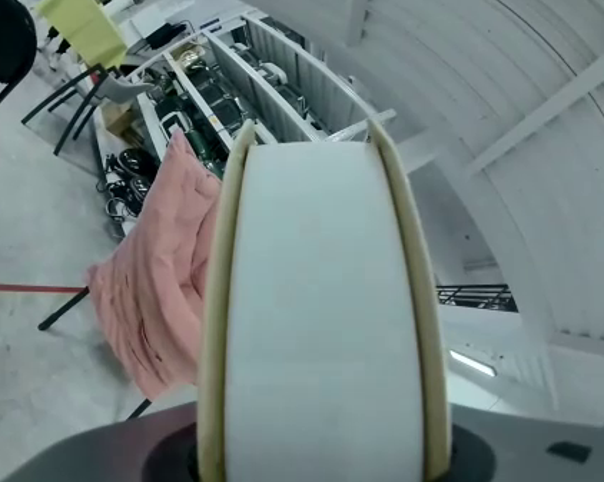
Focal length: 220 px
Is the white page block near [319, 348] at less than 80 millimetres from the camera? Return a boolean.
true
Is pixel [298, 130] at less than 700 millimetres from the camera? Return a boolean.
false
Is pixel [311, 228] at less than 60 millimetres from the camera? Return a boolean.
false
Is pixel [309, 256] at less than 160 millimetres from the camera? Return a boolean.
true
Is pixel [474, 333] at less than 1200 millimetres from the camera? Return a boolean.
false
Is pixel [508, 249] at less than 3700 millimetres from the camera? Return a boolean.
true
